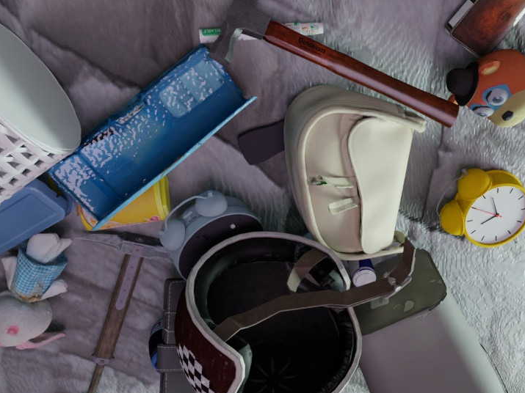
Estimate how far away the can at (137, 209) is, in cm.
84.2
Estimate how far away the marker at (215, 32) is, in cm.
80.2
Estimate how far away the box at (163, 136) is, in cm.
75.8
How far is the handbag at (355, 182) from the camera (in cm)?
86.0
